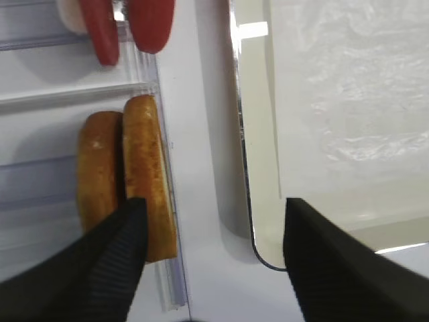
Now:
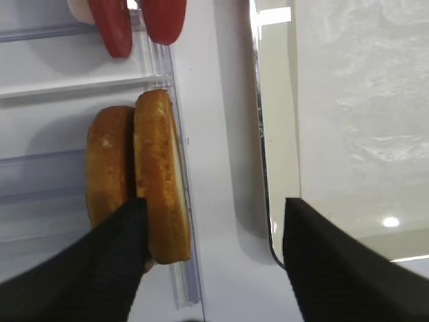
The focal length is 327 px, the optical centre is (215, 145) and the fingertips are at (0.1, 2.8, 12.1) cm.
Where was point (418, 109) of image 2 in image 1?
[385, 112]
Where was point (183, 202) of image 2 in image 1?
[169, 203]
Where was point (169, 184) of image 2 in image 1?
[158, 182]
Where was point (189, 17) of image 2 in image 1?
[175, 28]
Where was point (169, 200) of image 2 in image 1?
[157, 197]
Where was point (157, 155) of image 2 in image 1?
[145, 155]
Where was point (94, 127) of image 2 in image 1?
[85, 129]
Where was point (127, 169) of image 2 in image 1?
[116, 170]
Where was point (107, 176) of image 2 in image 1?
[98, 176]
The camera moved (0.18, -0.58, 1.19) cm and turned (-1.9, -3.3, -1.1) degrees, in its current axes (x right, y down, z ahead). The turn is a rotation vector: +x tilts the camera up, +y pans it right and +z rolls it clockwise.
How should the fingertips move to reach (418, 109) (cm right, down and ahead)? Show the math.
In image 1: (385, 112)
Lens distortion: small
Corrected for the turn = (385, 112) rotated by (1.9, 3.3, 1.1) degrees = (411, 103)
Disparity in x = 411 − 418 = -7 px, too small to triangulate
Depth ≈ 25.3 cm
Right of the camera ≈ 15.5 cm
Down from the camera ≈ -2.7 cm
From the fingertips = (right, down, depth) − fingertips = (15.5, -2.7, 25.3) − (0.1, 2.8, 12.1) = (15.4, -5.5, 13.2) cm
Between the fingers? no
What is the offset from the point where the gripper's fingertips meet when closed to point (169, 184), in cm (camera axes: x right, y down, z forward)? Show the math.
In image 1: (158, 182)
Lens distortion: small
Corrected for the turn = (158, 182) rotated by (1.9, 3.3, 1.1) degrees = (177, 170)
Disparity in y = 170 − 184 = -14 px
Pixels from centre = 170 − 145 = 25 px
Depth = (focal length × move down − pixels from centre × move ahead) / disparity = (327 × (-0.58) − 25 × 1.19) / (-14) = (-189.66 − 29.75) / (-14) = -219.41 / (-14) = 15.7 cm
Right of the camera = (x − centre x) × depth / focal length = (169 − 215) × 15.7 / 327 = -2.2 cm
Down from the camera = (y − centre y) × depth / focal length = (184 − 145) × 15.7 / 327 = 1.9 cm
From the fingertips = (right, down, depth) − fingertips = (-2.2, 1.9, 15.7) − (0.1, 2.8, 12.1) = (-2.3, -0.9, 3.6) cm
Between the fingers? no
